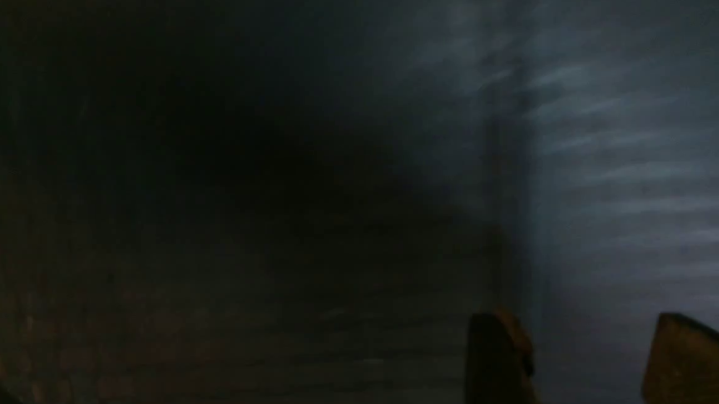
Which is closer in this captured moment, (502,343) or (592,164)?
(502,343)

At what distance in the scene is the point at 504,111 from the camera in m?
0.159

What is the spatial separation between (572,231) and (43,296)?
0.162 m

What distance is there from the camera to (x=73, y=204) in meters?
0.173

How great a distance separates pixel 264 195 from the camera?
0.169 meters

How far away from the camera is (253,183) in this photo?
169mm

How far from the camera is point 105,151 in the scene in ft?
0.559

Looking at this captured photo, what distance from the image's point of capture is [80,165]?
171 millimetres

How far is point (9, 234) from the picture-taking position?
175 millimetres

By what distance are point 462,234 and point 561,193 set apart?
3.0 centimetres

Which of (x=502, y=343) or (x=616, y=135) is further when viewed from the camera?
(x=616, y=135)

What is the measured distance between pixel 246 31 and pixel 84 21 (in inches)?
1.85

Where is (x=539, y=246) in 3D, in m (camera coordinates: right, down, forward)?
(0.053, 0.013, 0.164)

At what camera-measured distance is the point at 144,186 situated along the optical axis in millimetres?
171

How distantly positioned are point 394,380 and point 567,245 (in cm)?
6.7

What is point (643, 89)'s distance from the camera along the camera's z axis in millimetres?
149

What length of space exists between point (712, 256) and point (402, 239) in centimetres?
8.5

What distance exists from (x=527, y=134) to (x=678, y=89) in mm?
40

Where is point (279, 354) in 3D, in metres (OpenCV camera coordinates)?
(-0.025, 0.048, 0.176)

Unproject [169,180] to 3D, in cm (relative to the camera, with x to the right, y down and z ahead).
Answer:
(-5.7, -0.7, 17.1)
